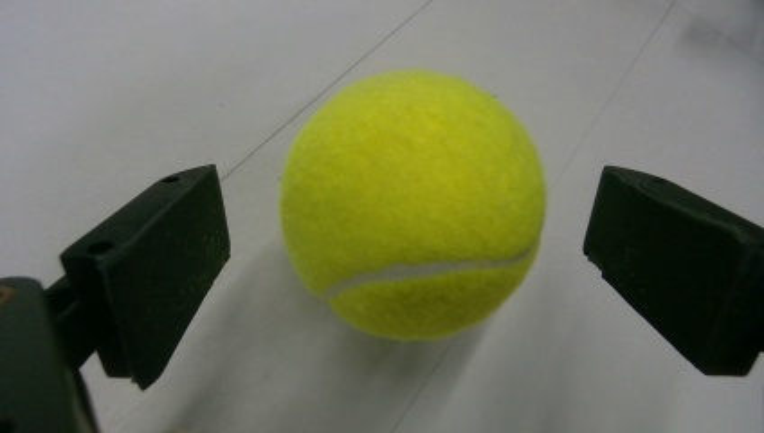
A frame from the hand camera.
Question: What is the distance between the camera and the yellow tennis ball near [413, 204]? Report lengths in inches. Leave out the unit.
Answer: 2.8

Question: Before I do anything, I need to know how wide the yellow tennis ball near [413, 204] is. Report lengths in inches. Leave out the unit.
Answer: 2.3

